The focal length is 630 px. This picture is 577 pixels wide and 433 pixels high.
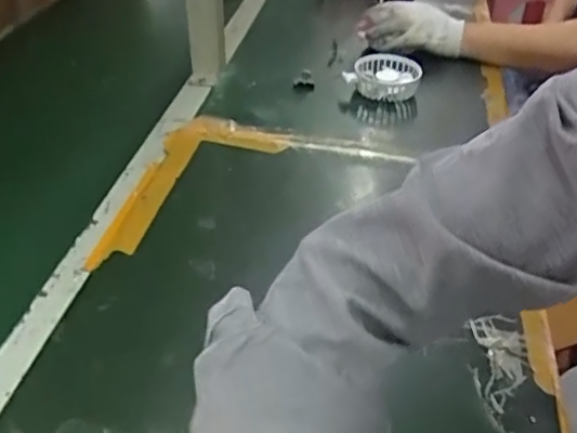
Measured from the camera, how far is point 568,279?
32.2 cm

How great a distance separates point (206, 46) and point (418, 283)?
0.771m

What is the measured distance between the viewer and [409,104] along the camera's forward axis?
82.7 cm

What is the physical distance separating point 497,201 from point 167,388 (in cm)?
27.6

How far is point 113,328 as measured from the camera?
0.499 metres

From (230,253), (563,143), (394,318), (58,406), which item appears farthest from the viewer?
(230,253)

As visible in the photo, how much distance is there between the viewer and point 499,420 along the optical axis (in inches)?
18.06

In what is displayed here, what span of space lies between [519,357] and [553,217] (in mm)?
231

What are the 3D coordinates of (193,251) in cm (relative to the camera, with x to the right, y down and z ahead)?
(-8.9, 3.3, 58.1)

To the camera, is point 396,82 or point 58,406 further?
point 396,82

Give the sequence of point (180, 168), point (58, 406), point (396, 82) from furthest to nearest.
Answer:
point (396, 82)
point (180, 168)
point (58, 406)

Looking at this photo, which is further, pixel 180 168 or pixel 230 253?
pixel 180 168

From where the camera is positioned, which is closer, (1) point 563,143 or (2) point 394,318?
(1) point 563,143

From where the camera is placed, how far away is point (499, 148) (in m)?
0.324

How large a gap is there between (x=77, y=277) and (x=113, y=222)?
0.264ft

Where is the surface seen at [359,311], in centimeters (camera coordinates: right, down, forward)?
(3.7, 4.9, 32.7)

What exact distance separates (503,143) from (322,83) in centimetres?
56.5

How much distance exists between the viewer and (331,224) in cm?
36.6

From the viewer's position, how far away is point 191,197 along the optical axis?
2.116 ft

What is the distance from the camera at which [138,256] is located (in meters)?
0.572

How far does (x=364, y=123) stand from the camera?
0.794m

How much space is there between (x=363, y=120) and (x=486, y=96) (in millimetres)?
182

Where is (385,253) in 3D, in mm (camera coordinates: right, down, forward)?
(52, 20, 335)
